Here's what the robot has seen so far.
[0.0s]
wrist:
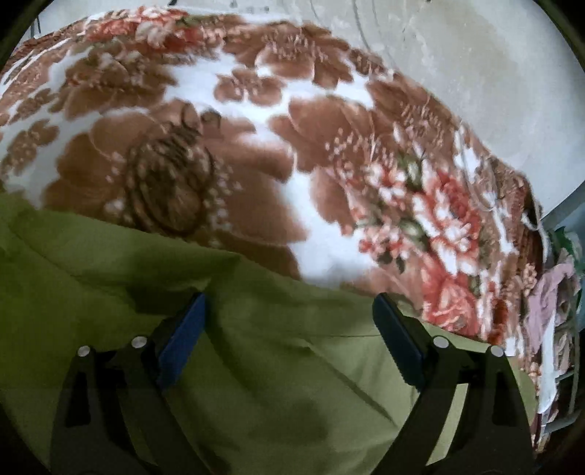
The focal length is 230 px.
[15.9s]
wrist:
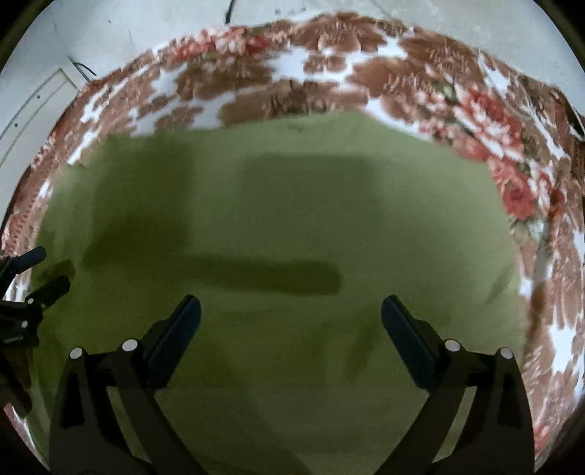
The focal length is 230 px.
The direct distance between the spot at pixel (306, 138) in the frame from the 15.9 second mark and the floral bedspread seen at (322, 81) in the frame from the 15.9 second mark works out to 181 mm.
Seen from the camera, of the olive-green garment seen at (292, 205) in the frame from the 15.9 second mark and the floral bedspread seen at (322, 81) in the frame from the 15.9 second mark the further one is the floral bedspread.
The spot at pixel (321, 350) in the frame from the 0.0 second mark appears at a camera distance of 114 mm.
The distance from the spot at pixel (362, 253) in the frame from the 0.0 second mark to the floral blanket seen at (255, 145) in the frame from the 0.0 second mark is 125 mm.
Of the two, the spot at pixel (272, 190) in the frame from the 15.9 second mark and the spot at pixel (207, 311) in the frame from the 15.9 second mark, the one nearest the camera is the spot at pixel (207, 311) in the frame from the 15.9 second mark.
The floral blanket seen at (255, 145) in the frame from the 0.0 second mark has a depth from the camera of 178 mm.
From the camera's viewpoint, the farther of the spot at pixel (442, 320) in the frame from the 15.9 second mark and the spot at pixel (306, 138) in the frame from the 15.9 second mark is the spot at pixel (306, 138) in the frame from the 15.9 second mark.
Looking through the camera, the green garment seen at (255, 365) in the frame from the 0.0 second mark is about 99 mm away.
